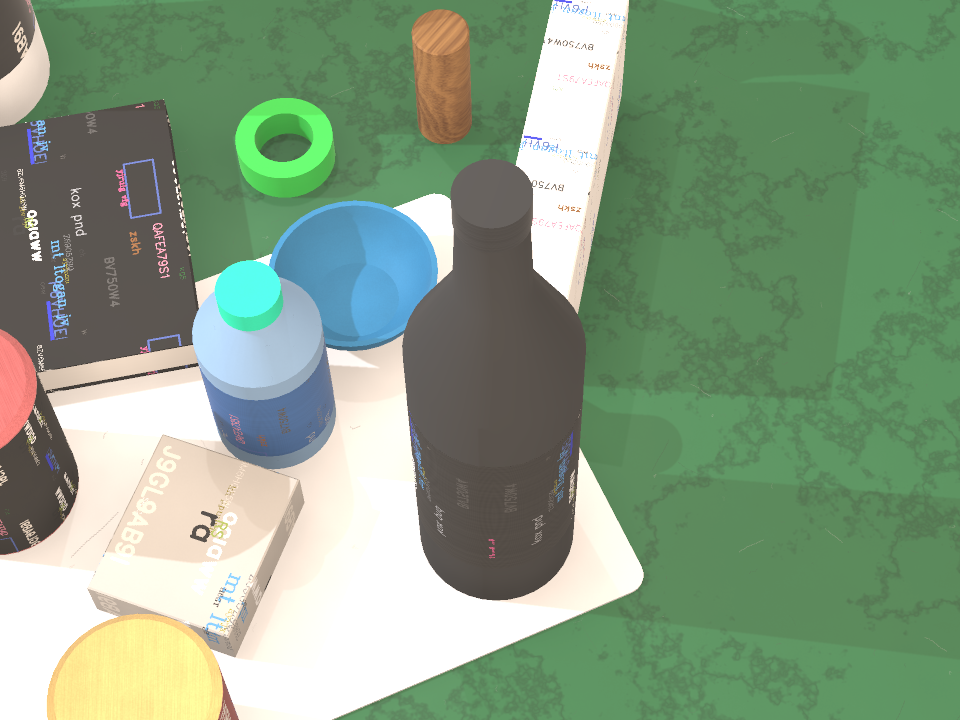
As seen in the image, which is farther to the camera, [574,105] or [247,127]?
[247,127]

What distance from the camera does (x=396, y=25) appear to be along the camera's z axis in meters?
1.143

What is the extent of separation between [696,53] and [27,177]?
0.376m

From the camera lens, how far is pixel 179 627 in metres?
0.853

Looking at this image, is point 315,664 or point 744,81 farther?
point 744,81

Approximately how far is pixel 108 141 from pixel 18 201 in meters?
0.058

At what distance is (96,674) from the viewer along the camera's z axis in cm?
84.2

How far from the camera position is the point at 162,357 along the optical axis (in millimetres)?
1025

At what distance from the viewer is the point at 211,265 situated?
1.068m

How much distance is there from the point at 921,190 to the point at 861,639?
0.862ft

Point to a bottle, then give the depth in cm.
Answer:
[494, 398], 80.0 cm

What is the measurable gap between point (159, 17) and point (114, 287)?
196 mm

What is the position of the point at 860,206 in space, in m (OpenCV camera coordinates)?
(0.205, -0.083, 1.080)

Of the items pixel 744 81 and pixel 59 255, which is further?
pixel 744 81

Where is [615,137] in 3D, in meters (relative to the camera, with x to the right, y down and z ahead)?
(0.075, -0.122, 1.104)

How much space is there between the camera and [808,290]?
3.463 ft

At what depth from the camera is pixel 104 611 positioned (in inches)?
38.26

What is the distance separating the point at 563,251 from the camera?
966 mm
